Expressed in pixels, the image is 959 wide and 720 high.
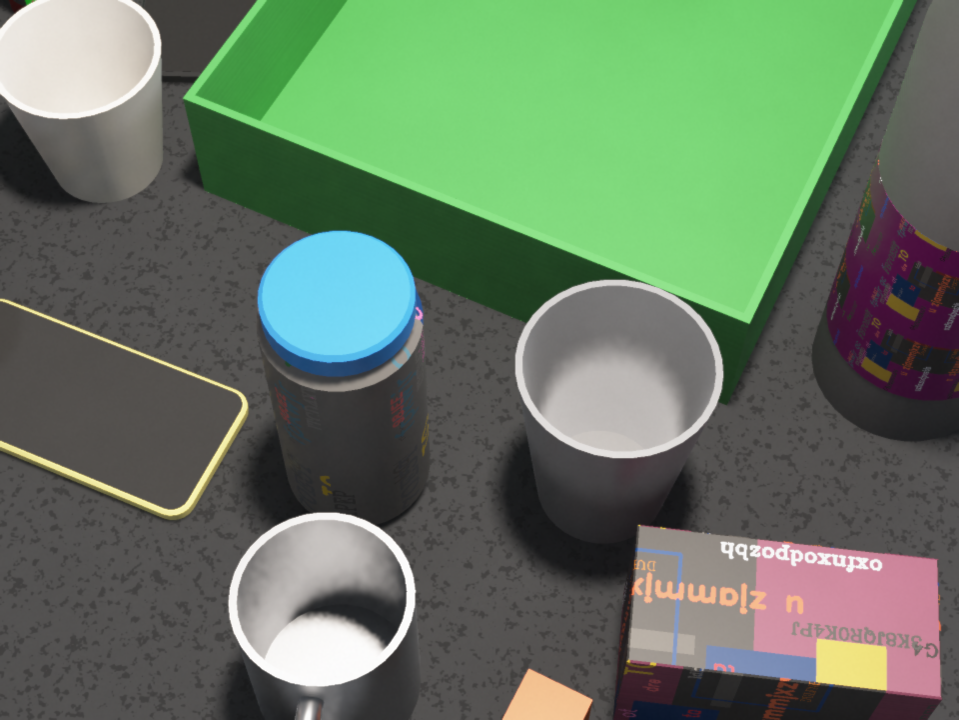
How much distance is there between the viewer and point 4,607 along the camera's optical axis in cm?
73.2

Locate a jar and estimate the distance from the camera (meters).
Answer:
(347,374), 0.633 meters

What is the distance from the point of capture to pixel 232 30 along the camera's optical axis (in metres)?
0.905

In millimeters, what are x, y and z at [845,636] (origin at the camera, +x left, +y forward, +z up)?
(-148, 646, -112)

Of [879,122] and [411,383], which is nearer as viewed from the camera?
[411,383]

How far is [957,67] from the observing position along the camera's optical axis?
587 millimetres

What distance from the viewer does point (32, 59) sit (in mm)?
826

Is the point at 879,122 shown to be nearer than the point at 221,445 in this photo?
No

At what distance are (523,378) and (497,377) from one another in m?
0.121

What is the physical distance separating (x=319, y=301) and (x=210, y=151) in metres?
0.215

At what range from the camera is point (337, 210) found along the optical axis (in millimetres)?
810

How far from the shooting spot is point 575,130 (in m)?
0.875

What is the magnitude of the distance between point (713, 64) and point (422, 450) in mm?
313

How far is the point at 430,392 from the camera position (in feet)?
2.597

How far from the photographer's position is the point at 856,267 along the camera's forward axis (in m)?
0.713

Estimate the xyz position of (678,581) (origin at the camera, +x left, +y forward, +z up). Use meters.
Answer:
(-0.082, 0.659, -0.091)

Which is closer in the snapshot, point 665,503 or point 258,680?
point 258,680

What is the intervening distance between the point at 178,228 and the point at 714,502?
1.032 ft
